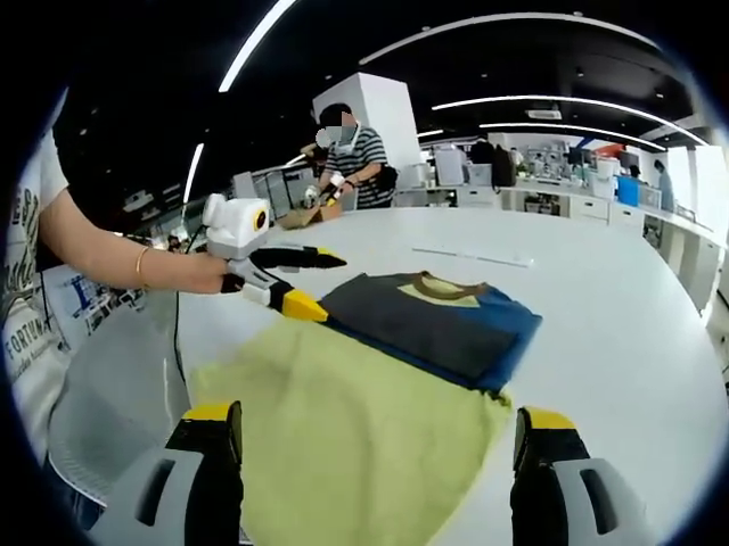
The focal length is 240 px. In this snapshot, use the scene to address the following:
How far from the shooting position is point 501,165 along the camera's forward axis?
181.8cm

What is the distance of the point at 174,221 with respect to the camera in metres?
4.131

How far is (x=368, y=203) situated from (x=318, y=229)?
56.3cm

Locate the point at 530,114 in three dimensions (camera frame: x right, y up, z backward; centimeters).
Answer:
(373.2, 434.1, -365.2)

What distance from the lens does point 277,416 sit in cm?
21.0

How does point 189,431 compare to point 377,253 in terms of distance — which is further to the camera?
point 377,253

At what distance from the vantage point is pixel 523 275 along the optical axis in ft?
1.264

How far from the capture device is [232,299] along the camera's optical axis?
0.547 meters

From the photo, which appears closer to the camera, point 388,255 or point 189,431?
point 189,431

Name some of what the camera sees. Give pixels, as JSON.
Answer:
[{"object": "white table", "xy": [638, 307]}, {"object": "smooth white desk", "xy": [615, 307]}]

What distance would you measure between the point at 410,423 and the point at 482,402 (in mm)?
70

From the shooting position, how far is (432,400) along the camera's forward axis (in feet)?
0.690

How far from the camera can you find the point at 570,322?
0.250m

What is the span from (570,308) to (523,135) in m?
6.563

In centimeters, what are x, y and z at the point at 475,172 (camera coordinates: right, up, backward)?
(100.2, 121.8, -203.4)

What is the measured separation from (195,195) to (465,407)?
6.536 meters

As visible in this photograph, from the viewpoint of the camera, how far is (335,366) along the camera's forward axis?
0.277 m

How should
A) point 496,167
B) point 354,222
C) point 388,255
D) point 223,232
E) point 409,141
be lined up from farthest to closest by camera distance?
point 409,141 → point 496,167 → point 354,222 → point 388,255 → point 223,232
